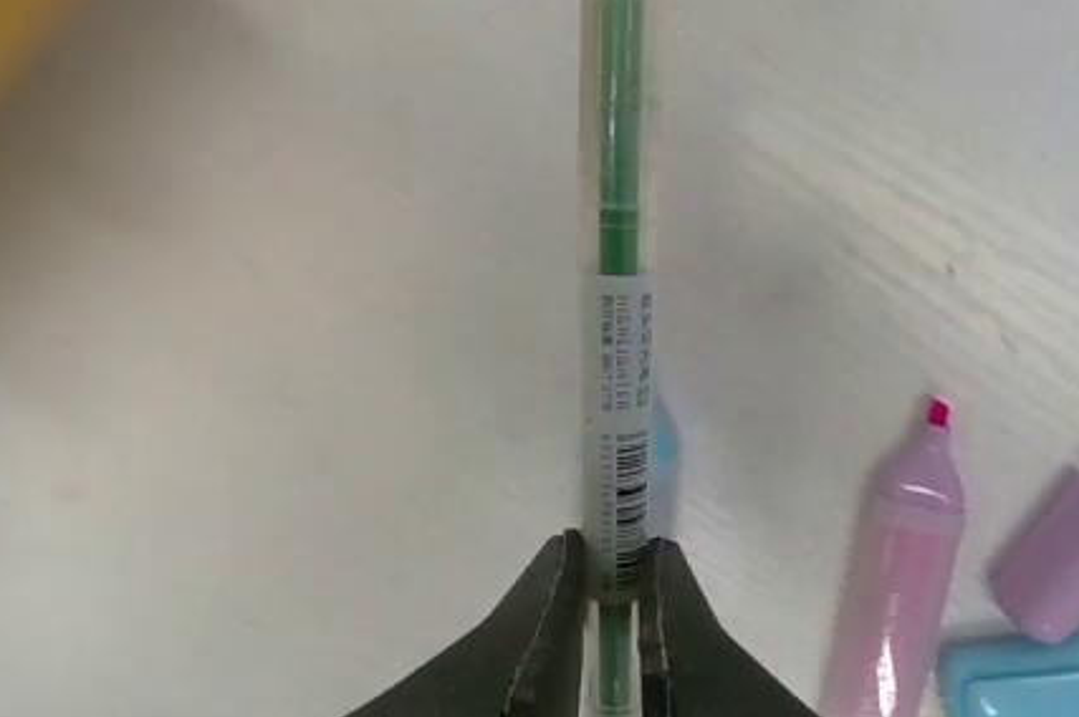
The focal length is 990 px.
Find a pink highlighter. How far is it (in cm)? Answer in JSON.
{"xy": [898, 574], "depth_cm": 25.4}
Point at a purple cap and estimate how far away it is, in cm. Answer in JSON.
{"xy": [1075, 549], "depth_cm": 23.9}
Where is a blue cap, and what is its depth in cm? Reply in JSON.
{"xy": [1037, 682], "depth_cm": 24.7}
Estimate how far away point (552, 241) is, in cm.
25.7
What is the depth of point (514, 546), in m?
0.275
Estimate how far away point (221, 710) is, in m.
0.299
